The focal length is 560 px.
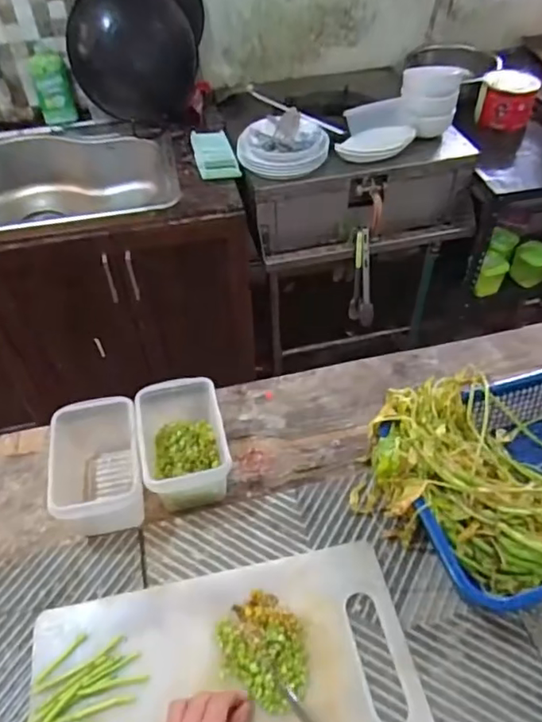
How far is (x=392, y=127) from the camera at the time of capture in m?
1.39

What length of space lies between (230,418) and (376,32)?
1417 millimetres

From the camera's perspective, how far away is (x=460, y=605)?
0.63m

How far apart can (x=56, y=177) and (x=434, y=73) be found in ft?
3.73

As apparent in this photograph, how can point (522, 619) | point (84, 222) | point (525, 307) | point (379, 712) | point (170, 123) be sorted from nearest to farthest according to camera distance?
point (379, 712), point (522, 619), point (84, 222), point (170, 123), point (525, 307)

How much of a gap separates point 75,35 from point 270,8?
22.58 inches

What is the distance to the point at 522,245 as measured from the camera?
1.68 metres

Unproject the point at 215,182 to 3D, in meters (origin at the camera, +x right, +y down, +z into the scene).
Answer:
(-0.141, -0.455, 1.428)

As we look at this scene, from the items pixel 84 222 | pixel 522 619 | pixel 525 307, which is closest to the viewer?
pixel 522 619

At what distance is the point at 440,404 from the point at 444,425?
0.03 metres

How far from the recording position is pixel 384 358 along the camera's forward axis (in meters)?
0.88

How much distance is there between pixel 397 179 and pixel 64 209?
96.8 cm

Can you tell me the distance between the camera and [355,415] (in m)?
0.81

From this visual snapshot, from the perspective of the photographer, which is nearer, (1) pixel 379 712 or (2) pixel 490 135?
(1) pixel 379 712

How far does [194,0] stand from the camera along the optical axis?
148.4 centimetres

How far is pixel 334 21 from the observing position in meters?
1.65

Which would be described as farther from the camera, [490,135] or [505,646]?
[490,135]

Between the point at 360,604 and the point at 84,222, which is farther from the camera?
the point at 84,222

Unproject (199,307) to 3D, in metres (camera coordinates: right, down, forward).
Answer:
(-0.191, -0.141, 1.481)

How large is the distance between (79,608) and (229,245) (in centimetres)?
95.4

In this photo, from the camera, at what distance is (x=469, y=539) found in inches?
24.92

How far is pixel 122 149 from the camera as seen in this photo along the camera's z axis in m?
1.69

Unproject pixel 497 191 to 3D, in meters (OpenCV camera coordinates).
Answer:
(0.578, -0.435, 1.439)
